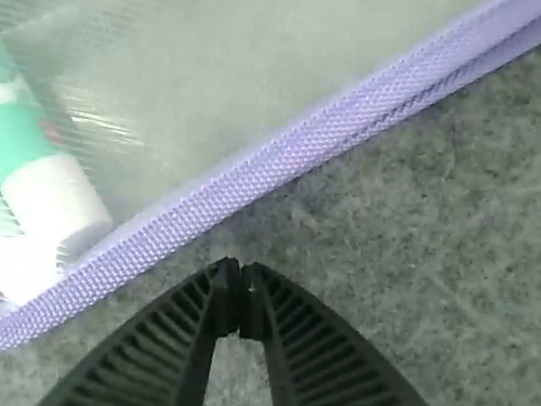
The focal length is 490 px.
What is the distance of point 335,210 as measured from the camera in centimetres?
13.7

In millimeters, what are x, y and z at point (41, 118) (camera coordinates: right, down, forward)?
(-67, -25, 145)

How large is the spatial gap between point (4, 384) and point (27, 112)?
0.255 feet

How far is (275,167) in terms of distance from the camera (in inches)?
4.78

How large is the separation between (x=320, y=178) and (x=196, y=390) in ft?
0.220

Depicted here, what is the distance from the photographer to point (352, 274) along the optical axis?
13.5 cm

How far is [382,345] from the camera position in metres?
0.133

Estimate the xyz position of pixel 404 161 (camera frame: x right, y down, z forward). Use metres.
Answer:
(0.038, -0.012, 0.137)

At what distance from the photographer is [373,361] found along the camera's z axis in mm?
92

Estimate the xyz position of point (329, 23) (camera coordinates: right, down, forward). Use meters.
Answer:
(0.017, -0.052, 0.141)

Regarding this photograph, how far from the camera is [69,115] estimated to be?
0.475 ft

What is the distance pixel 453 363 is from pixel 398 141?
6.2cm

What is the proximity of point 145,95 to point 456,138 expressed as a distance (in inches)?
3.55

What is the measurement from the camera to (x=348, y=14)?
0.463 feet

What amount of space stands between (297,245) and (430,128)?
50 millimetres

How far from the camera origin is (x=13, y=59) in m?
0.148

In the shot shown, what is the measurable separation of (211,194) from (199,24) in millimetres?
57

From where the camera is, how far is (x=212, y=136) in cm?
14.1
